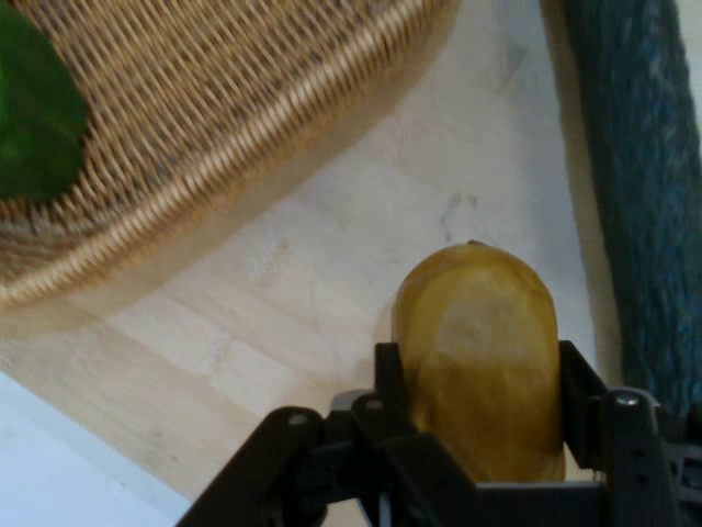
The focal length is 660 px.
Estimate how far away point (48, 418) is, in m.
0.32
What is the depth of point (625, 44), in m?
0.24
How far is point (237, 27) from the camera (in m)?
0.31
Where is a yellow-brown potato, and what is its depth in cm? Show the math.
Position in the image: (474, 317)
Endpoints: (403, 367), (559, 360)
Apparent size = √((559 - 403)² + (367 - 360)²) = 156 px
True size ≈ 4.0 cm
Depth = focal length · true size / apparent size = 660 · 4.0 / 156 = 16.9 cm
